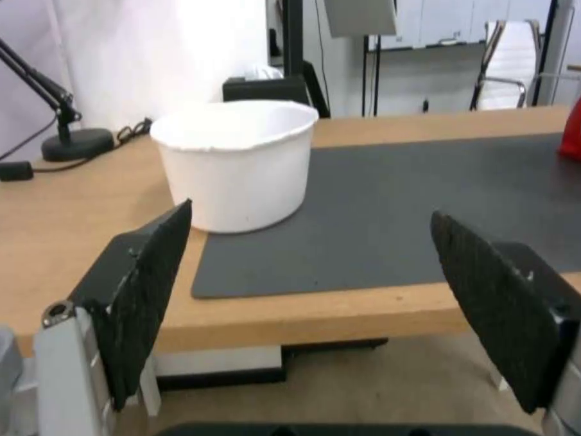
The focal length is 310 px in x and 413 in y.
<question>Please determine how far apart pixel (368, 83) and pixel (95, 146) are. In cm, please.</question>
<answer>279.2</answer>
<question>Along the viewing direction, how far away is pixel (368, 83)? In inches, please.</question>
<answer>120.5</answer>
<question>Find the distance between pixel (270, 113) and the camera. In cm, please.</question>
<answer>52.6</answer>
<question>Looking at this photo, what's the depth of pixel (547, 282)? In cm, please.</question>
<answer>8.1</answer>
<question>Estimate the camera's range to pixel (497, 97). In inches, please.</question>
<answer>88.4</answer>
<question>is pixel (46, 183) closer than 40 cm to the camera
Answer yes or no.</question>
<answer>no</answer>
